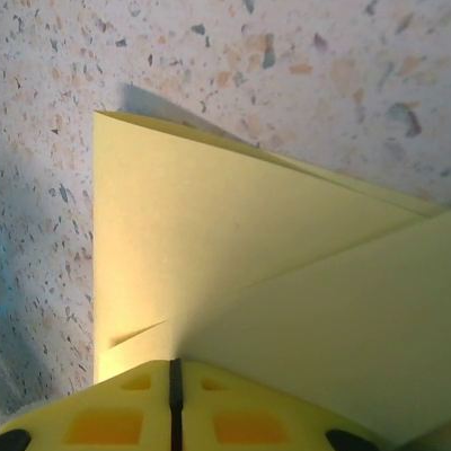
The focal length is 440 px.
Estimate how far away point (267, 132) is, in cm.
6.7
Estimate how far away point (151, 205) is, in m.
0.09
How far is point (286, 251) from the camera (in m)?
0.07
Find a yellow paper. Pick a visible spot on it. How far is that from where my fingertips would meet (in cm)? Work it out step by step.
Where the fingertips would meet: pixel (177, 383), depth ≈ 9.3 cm
Yellow paper: pixel (398, 333), depth ≈ 5.9 cm
Ahead = object depth - fingertip depth = 5.9 - 9.3 = -3.4 cm
Right of the fingertips ≈ 2.9 cm
Down from the fingertips ≈ -1.9 cm
Total distance = √(ahead² + right² + down²) = √((-3.4)² + 2.9² + (-1.9)²) = 4.9 cm
